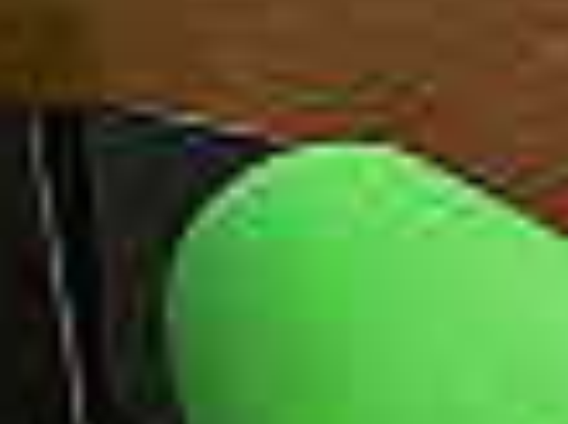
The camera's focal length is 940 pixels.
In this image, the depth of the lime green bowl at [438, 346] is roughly 0.5 ft.
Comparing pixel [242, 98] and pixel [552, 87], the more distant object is pixel [552, 87].
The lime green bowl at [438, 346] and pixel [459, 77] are 4.0 ft apart.
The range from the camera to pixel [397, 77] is 4.1 ft.
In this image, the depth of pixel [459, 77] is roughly 4.4 ft.
